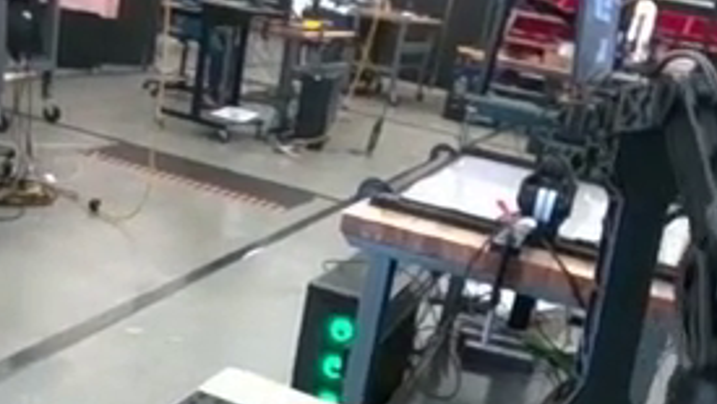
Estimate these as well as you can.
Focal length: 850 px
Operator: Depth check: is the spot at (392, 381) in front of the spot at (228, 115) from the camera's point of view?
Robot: yes
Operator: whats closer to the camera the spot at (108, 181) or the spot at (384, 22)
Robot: spot at (108, 181)
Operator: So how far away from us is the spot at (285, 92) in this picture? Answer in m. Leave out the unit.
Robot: 6.12
